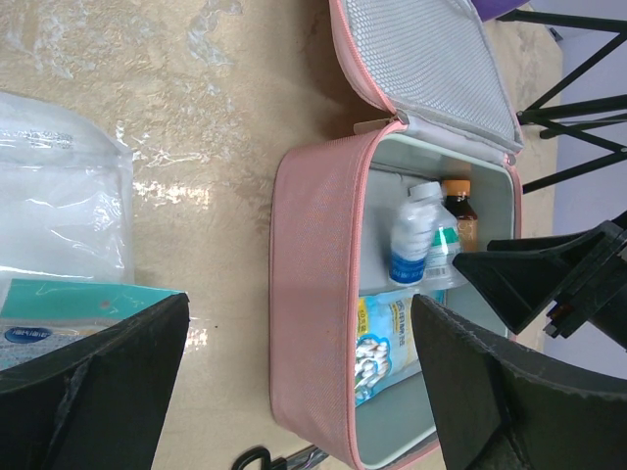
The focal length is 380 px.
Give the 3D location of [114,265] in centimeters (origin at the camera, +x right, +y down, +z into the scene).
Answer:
(-10.3, 1.4, 19.0)

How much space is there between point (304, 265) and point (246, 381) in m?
0.095

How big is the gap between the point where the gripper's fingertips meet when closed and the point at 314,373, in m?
0.104

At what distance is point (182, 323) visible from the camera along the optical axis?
0.460ft

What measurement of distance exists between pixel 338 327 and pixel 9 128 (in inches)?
7.21

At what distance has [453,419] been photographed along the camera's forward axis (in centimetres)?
10.4

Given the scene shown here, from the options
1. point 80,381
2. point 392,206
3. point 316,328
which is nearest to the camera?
point 80,381

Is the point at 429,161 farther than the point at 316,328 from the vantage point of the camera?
Yes

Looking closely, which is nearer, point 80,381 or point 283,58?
point 80,381

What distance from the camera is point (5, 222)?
0.516 ft

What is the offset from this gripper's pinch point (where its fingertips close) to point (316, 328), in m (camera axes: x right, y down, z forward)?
(0.006, 0.031, 0.084)

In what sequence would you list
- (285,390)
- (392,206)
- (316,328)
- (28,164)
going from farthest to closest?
1. (392,206)
2. (285,390)
3. (316,328)
4. (28,164)

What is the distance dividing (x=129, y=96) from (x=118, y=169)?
0.139 feet

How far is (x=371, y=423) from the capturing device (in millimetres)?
296

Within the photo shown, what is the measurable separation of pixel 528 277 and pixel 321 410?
7.07 inches

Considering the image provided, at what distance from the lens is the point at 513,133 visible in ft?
1.208

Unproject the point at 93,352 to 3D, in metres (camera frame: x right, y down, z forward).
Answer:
(-0.052, 0.027, 0.088)

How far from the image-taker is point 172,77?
21.8cm

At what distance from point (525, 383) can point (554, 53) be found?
85.8 cm

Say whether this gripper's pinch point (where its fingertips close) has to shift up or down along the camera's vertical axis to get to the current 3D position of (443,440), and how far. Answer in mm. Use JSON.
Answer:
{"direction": "down", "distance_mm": 36}

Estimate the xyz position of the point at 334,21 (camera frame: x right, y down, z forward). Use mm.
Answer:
(9, -131, 229)

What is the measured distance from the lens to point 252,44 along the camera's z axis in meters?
0.255

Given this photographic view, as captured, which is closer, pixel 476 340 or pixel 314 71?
pixel 476 340

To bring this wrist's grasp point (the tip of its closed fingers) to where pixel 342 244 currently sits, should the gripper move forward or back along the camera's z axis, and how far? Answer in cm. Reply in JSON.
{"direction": "forward", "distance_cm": 7.3}

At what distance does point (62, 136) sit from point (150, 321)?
0.382ft

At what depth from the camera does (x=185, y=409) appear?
0.234m

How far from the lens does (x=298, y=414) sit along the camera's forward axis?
9.76 inches
